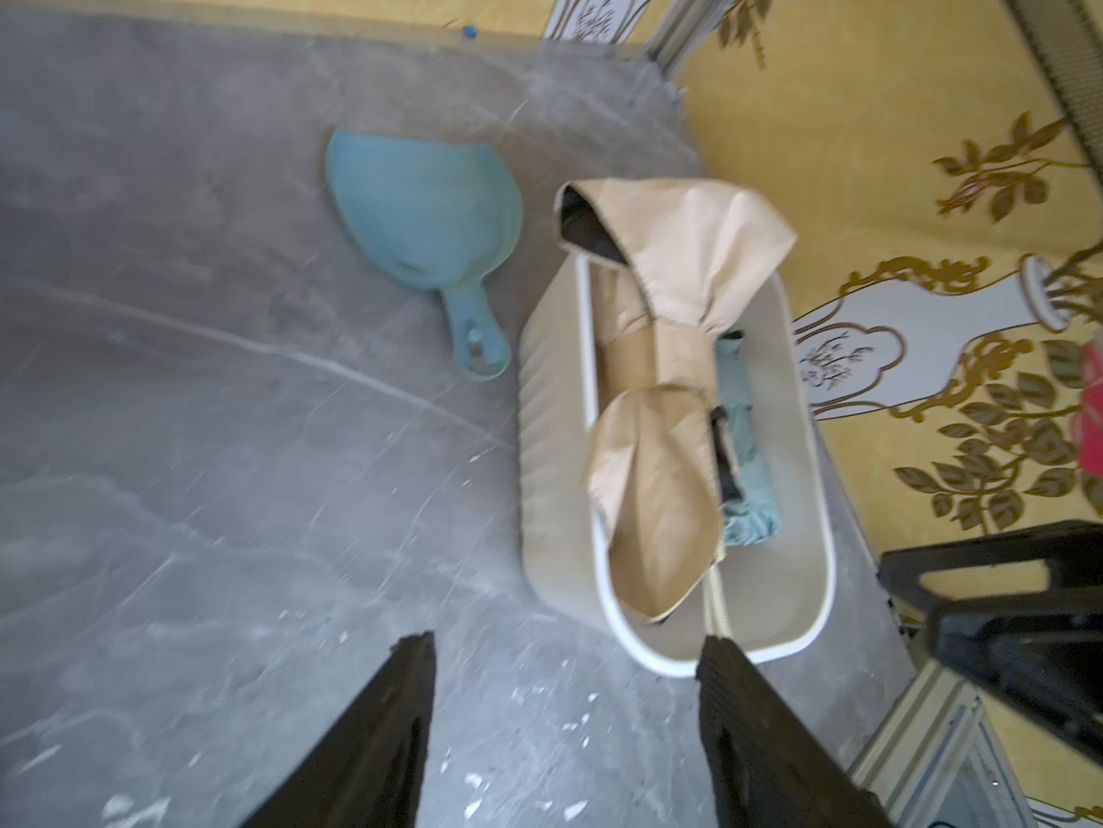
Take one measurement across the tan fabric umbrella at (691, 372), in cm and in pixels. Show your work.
True span: about 17.6 cm
Edges: (671, 180), (712, 563)
Span in pixels = sqrt((712 - 671)^2 + (563 - 180)^2) = 385 px
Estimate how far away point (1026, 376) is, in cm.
41.3
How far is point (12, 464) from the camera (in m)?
0.23
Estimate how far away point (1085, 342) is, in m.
0.38
